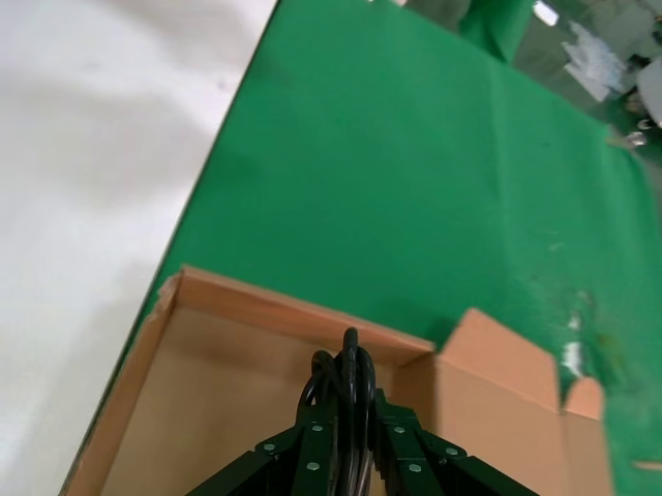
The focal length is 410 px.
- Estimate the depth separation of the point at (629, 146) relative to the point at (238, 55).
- 24.1cm
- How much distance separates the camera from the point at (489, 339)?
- 31.1cm
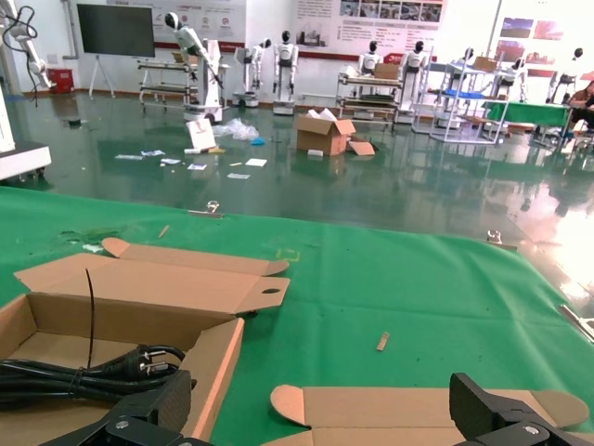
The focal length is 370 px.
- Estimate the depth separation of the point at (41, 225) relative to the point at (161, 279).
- 16.3cm
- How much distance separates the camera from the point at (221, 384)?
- 31.5cm
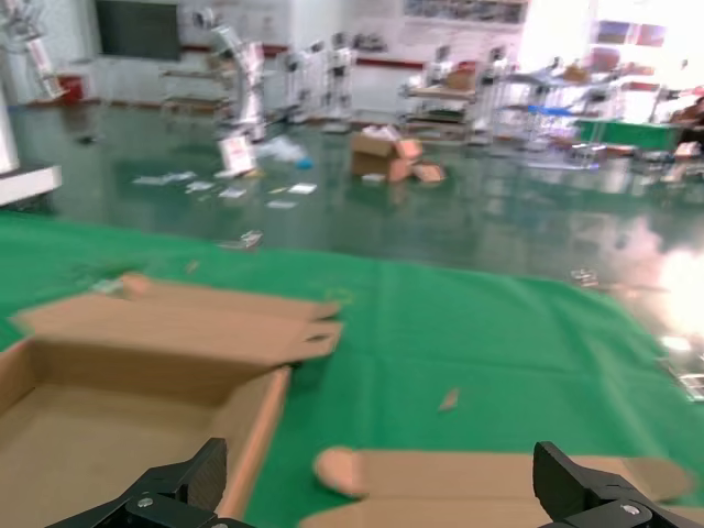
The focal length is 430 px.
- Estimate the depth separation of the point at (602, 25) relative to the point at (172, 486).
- 468.4cm
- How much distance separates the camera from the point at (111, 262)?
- 65.5cm
